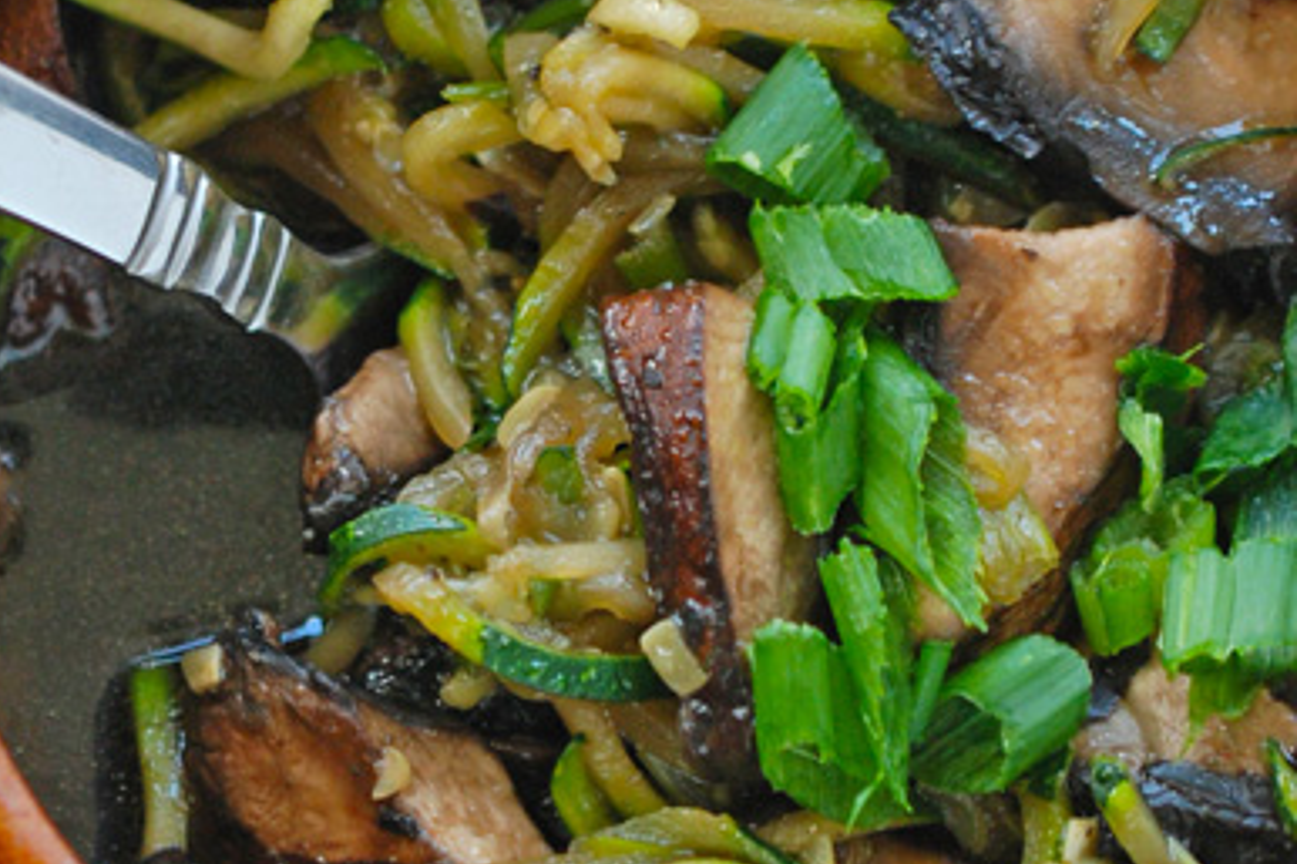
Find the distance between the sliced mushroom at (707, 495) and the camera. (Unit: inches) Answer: 15.4
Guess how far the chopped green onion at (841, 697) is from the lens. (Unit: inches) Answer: 15.3
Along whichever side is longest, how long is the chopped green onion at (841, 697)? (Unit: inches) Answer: 0.9
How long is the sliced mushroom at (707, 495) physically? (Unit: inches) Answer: 1.7
